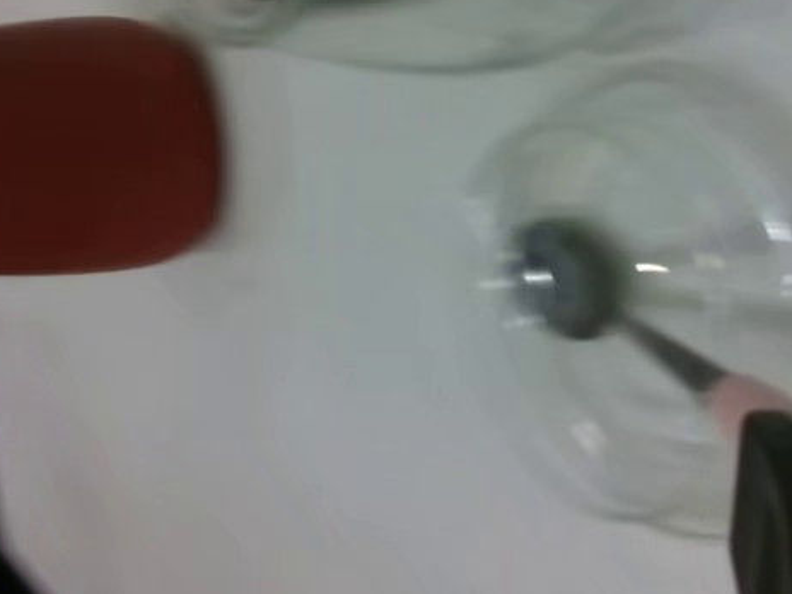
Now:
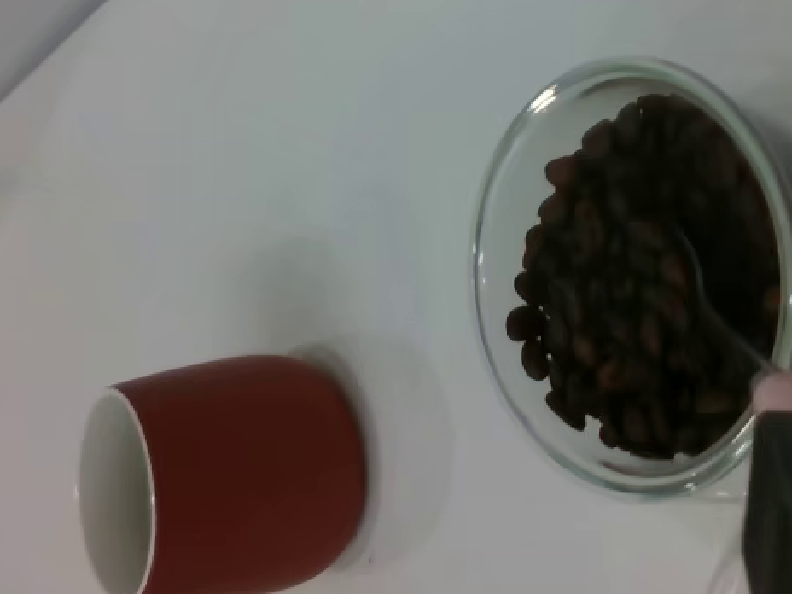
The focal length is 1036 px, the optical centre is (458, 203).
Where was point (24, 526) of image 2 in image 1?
hidden
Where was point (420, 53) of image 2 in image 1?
out of view
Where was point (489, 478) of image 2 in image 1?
[321, 142]
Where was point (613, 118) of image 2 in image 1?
out of view
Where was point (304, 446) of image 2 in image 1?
[145, 115]
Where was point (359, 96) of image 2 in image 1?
out of view
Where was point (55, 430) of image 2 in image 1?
hidden
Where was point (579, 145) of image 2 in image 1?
out of view
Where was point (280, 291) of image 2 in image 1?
out of view
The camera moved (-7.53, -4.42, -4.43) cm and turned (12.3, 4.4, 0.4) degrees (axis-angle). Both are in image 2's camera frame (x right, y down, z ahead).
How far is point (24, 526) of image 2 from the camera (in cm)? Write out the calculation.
Match in image 1: hidden, so can't triangulate
Estimated depth ~ 72.7 cm
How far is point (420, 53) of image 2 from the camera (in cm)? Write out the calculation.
Match in image 1: out of view, so can't triangulate
Estimated depth ~ 38.4 cm
